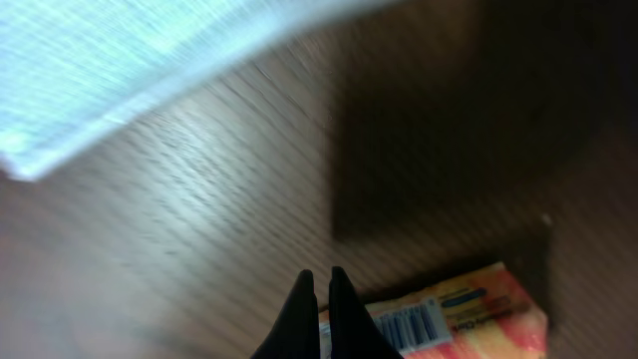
<question>Need depth of the spot at [209, 146] from the camera.
[a] 15.8 cm
[b] 9.8 cm</question>
<answer>b</answer>
<question>does the spot at [618, 45] sit closer to the lens than the spot at [85, 342] does
[a] No
[b] Yes</question>
<answer>b</answer>
<question>distance from the spot at [618, 45] to the spot at [85, 342]?
[a] 37.7 cm
[b] 22.0 cm
[c] 64.6 cm</question>
<answer>b</answer>
<question>Could you estimate how far the spot at [344, 118] is from the camera?
[a] 17.6 cm
[b] 9.3 cm</question>
<answer>b</answer>
<question>Estimate how far from the lens the spot at [347, 266] is.
[a] 11.7 cm
[b] 7.8 cm</question>
<answer>a</answer>
<question>Which is farther out, the spot at [449, 331] or the spot at [165, 317]?
[a] the spot at [165, 317]
[b] the spot at [449, 331]</question>
<answer>a</answer>
<question>In three-dimensional space, how far apart are the spot at [344, 118] and the spot at [165, 317]?
[a] 15.9 cm
[b] 31.9 cm
[c] 11.3 cm
[d] 22.5 cm</question>
<answer>c</answer>
<question>If I drew a straight line from the spot at [209, 146] to the spot at [347, 266], how long would it be?
[a] 12.7 cm
[b] 6.3 cm
[c] 3.2 cm</question>
<answer>b</answer>
